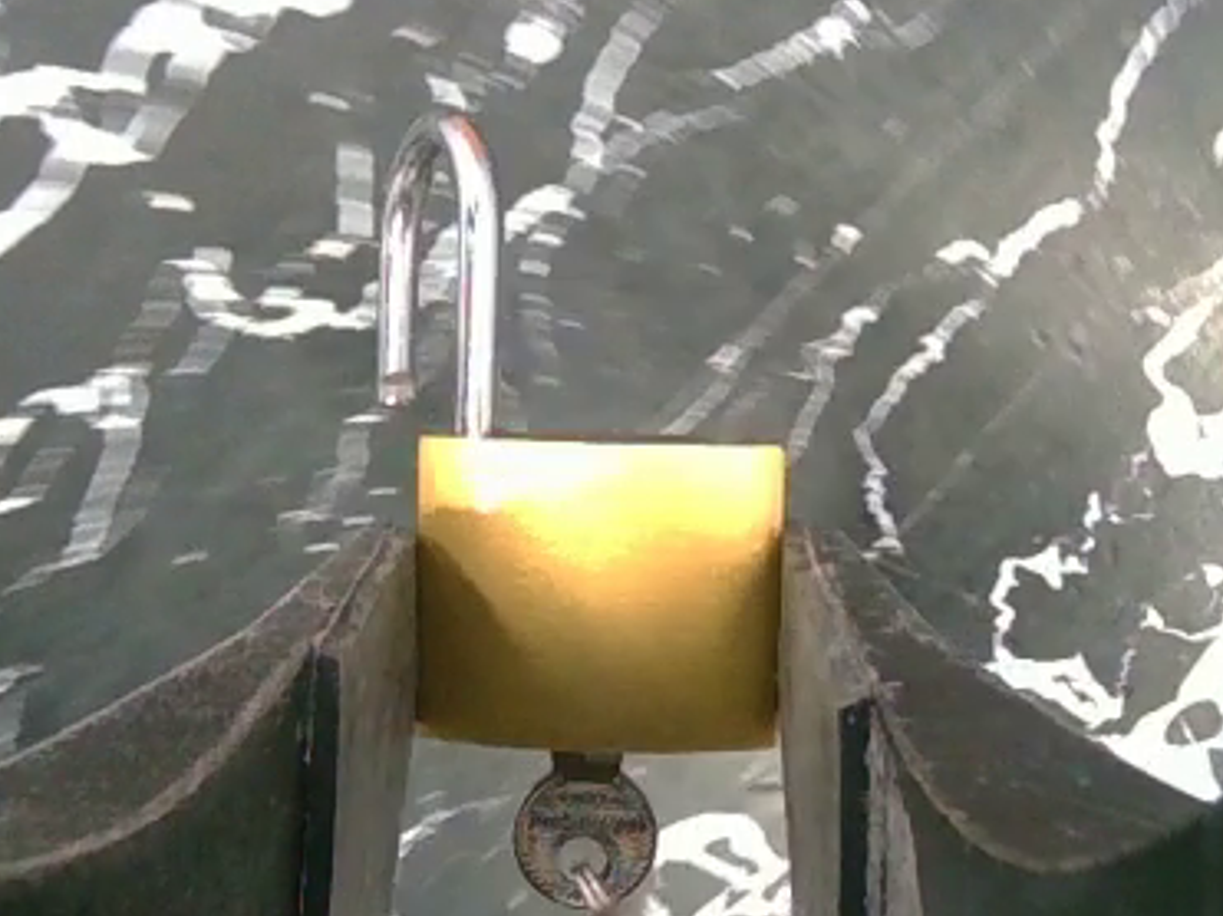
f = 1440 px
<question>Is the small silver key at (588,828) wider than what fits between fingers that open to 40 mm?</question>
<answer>no</answer>
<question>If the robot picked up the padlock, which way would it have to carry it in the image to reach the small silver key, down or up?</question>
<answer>down</answer>
